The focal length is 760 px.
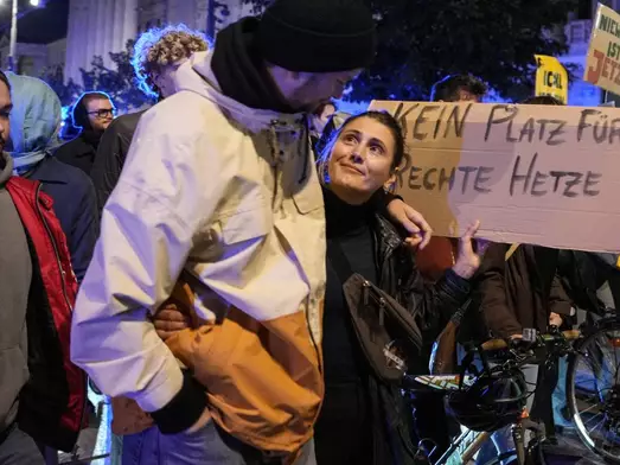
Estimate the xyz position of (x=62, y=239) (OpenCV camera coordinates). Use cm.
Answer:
(-83, 2, 252)

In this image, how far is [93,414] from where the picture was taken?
5.54 metres

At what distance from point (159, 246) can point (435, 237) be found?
6.39ft

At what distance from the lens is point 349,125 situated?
2.75 meters

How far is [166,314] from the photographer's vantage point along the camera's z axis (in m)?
1.87

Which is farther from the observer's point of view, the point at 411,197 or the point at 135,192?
the point at 411,197

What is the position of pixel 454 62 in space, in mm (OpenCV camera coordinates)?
(2260, -2661, 11887)

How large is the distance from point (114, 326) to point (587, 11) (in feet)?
70.7

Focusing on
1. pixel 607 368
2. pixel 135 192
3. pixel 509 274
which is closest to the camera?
pixel 135 192

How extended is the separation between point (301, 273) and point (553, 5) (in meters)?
11.7

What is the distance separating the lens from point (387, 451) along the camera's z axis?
2.50 metres

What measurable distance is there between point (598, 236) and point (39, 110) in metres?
2.49

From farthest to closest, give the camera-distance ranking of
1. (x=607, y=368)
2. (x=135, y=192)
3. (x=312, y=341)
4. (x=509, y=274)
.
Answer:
(x=607, y=368) > (x=509, y=274) > (x=312, y=341) > (x=135, y=192)

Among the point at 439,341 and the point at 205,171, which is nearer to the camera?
the point at 205,171

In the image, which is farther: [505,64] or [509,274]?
[505,64]

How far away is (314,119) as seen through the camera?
3.02 metres

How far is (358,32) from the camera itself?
1.83m

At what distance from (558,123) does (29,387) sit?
7.67ft

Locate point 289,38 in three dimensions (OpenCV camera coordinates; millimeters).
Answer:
(-48, -458, 1783)

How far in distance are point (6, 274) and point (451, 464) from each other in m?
2.52

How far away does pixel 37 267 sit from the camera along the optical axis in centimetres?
244

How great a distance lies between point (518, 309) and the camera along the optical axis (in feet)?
13.8

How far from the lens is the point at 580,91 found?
19.3 meters
